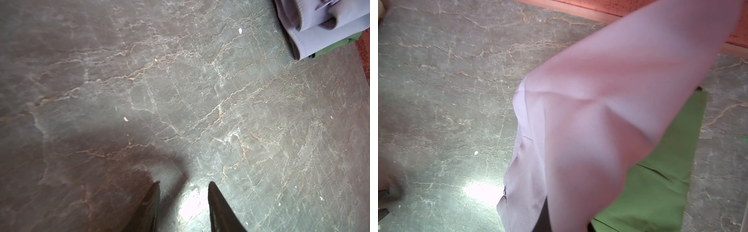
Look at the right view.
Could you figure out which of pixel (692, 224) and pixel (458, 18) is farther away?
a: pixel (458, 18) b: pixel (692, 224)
a
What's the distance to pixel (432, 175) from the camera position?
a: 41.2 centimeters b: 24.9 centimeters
b
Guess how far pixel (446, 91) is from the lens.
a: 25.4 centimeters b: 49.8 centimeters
a
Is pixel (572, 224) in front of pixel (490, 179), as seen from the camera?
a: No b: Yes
b
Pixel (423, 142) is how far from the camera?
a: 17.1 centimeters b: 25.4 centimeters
b
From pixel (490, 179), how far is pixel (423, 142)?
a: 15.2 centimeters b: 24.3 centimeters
a
